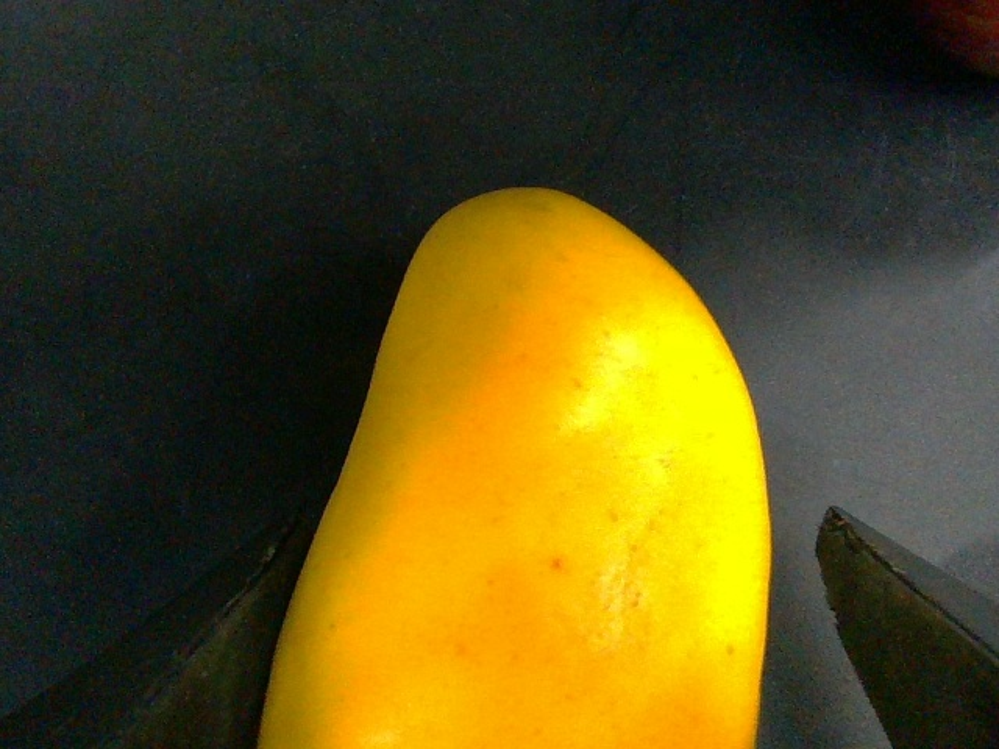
> Let me know the depth of the smooth yellow mango at 531,500. (in metres) Roughly is fine.
Roughly 0.07 metres from the viewpoint.
